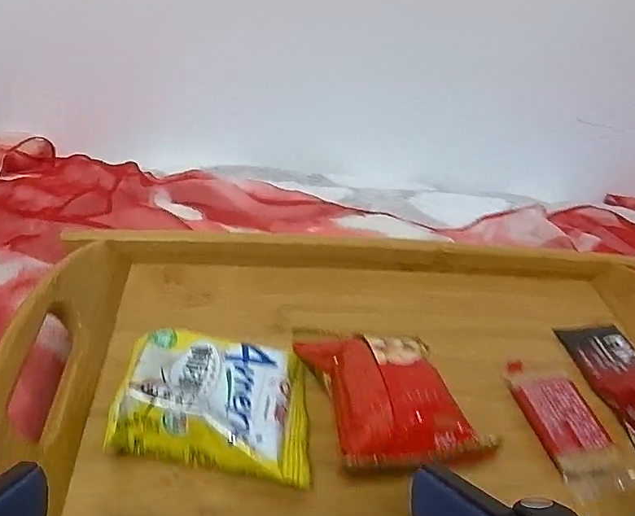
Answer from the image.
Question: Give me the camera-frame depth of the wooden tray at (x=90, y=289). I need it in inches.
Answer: It's 11.8 in away.

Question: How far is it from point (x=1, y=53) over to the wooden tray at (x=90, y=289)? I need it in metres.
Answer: ~0.346 m

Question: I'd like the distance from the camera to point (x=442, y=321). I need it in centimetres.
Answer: The camera is 32.7 cm from point (x=442, y=321).

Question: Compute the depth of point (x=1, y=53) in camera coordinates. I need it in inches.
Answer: It's about 19.7 in away.

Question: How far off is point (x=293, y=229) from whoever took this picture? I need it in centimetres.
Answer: The camera is 43.7 cm from point (x=293, y=229).

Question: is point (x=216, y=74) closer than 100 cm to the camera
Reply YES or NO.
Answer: YES

